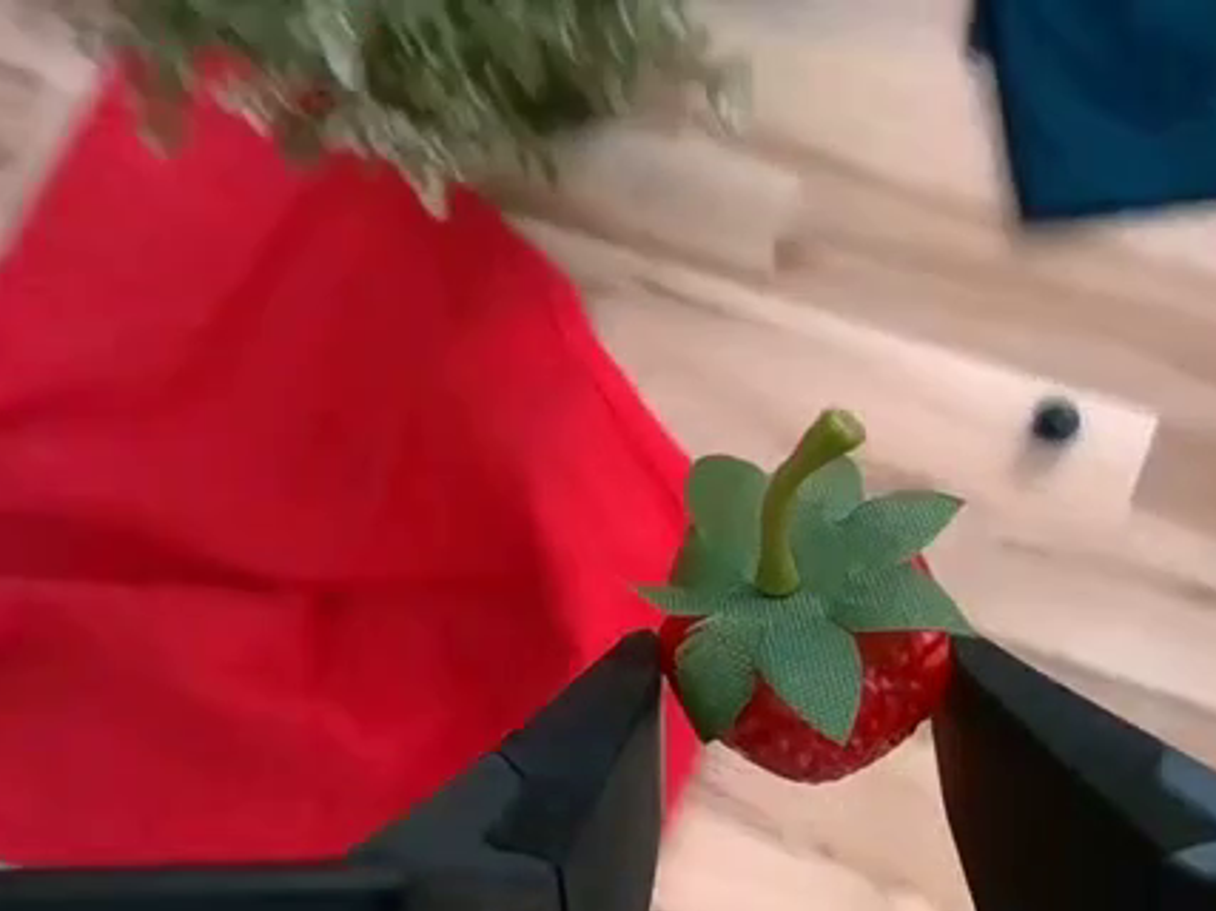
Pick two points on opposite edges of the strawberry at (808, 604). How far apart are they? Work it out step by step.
Physical span: about 3.5 cm
Endpoints: (749, 757), (859, 476)
Apparent span = sqrt((859 - 749)^2 + (757 - 476)^2) = 302 px
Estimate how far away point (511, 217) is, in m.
0.35
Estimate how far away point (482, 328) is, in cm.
32.4
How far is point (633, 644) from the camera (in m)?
0.10
